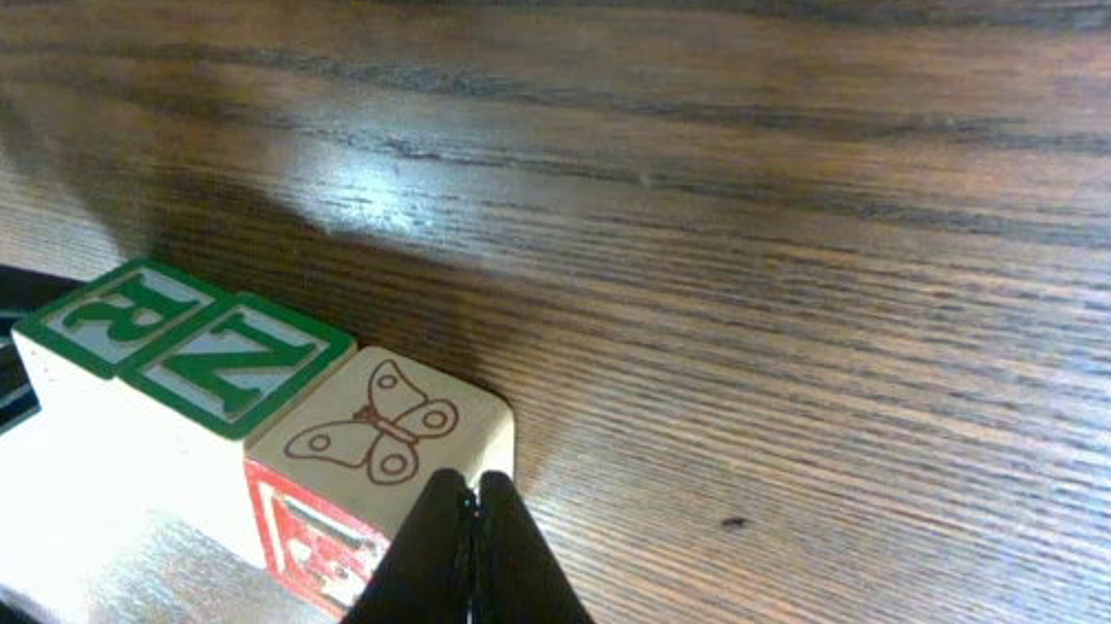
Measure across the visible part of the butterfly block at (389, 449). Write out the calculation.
True size ≈ 4.3 cm
Edges: (264, 554), (468, 385)
Size in pixels = √((468 − 264)² + (554 − 385)²) = 265 px
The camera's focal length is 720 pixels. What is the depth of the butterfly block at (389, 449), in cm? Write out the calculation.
Distance = focal length × true size ÷ size in pixels = 720 × 4.3 ÷ 265 = 11.7 cm
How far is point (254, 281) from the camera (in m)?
0.14
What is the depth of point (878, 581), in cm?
9.3
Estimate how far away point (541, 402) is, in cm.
11.1
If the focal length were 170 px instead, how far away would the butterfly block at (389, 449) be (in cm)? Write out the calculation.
Distance = focal length × true size ÷ size in pixels = 170 × 4.3 ÷ 265 = 2.8 cm
